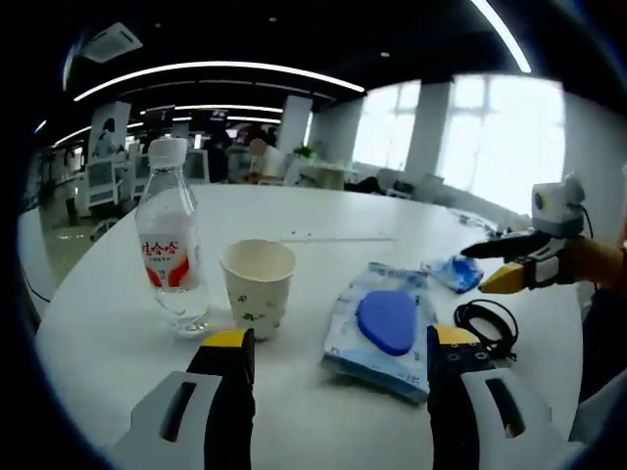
Q: Depth check: which is nearer the camera, the surface at x=375, y=119 or the surface at x=337, y=91?
A: surface at x=375, y=119
Q: How far does the camera sit from the surface at x=348, y=395, in m? Leave out the unit.
A: 0.14
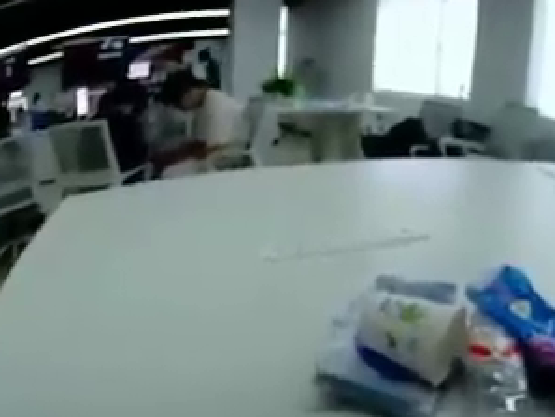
Q: Depth check: which is nearer the camera, the surface at x=243, y=27 or the surface at x=524, y=85?
A: surface at x=524, y=85
Q: How far does the camera sit from the surface at x=380, y=96, in m? Leave out the unit.
A: 4.53
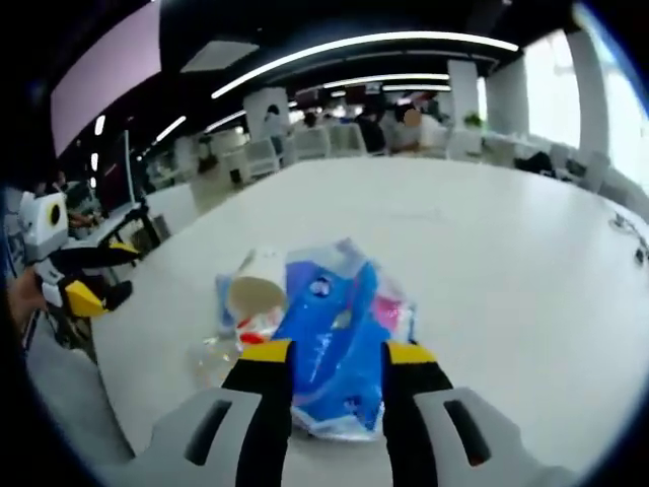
Q: Depth check: which is nearer the camera, the surface at x=184, y=156 or the surface at x=288, y=207?
A: surface at x=288, y=207
Q: How far does the camera sit from the surface at x=235, y=146, in m? Leave out the unit.
A: 4.92
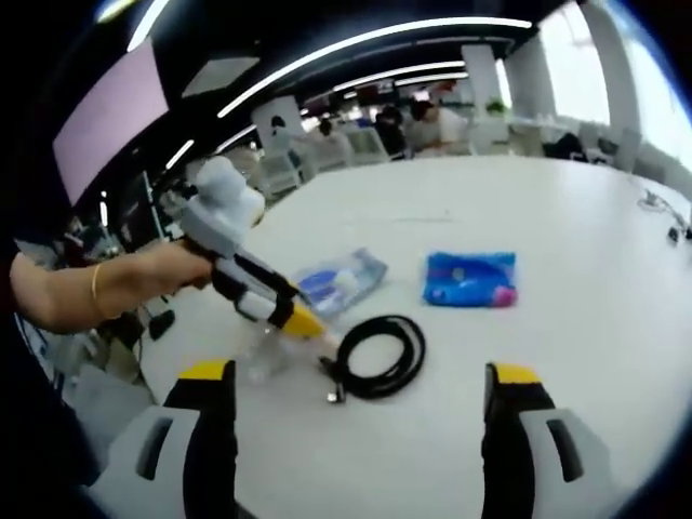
Q: Depth check: which is nearer the camera, the surface at x=239, y=439 or the surface at x=263, y=171?
A: surface at x=239, y=439
Q: How far does the camera sit from the surface at x=290, y=78, in m? Leave out the unit.
A: 3.94
